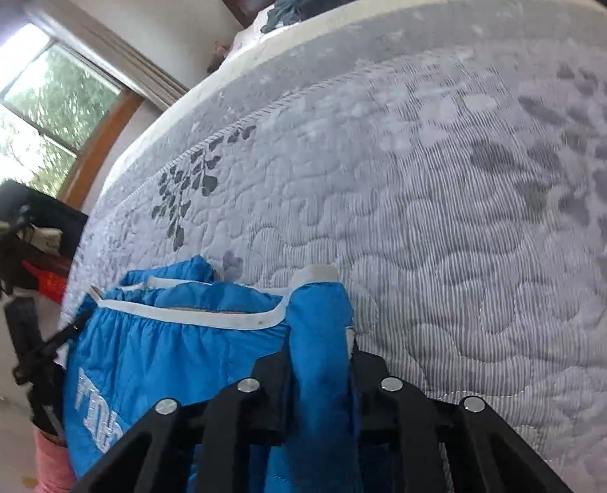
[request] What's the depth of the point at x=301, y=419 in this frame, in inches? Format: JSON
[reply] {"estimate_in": 3.2}
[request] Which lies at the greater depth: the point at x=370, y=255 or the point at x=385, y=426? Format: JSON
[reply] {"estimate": "point at x=370, y=255"}
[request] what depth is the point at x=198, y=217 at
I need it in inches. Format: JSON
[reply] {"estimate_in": 10.2}
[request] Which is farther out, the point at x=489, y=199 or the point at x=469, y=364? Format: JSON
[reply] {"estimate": "point at x=489, y=199"}
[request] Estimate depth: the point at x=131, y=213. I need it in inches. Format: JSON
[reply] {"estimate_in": 16.7}
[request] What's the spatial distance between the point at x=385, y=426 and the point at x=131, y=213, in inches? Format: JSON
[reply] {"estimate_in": 20.0}
